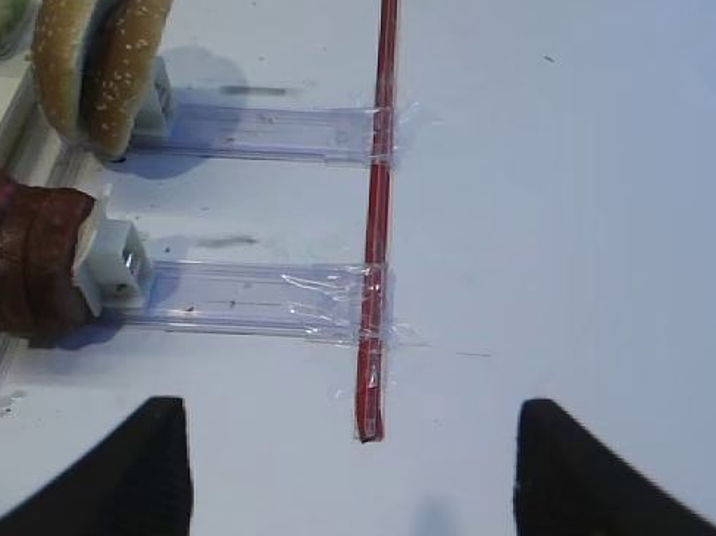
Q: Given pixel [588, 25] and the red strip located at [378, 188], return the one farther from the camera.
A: pixel [588, 25]
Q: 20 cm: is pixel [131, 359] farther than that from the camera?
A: yes
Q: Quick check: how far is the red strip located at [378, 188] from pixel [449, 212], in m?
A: roughly 0.039 m
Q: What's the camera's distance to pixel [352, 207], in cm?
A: roughly 36.8 cm
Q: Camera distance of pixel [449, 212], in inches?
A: roughly 14.4 in
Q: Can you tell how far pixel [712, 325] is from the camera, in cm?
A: roughly 33.0 cm
